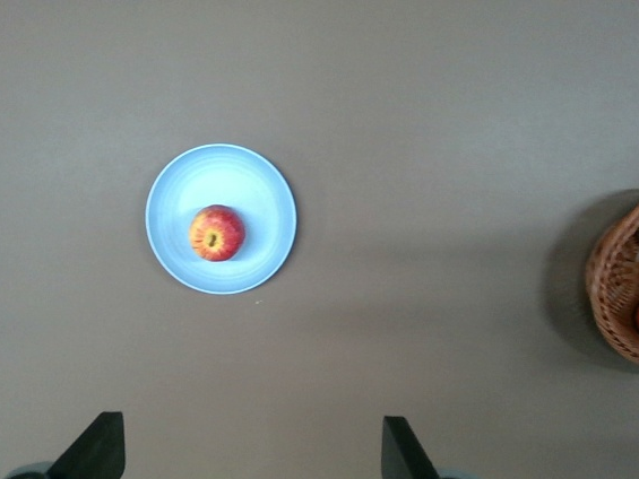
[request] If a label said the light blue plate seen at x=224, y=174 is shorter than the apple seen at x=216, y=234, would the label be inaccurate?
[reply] Yes
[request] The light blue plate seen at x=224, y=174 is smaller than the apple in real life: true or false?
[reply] False
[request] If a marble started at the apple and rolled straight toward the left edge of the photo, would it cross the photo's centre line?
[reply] No
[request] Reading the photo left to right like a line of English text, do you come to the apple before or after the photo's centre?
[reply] Before
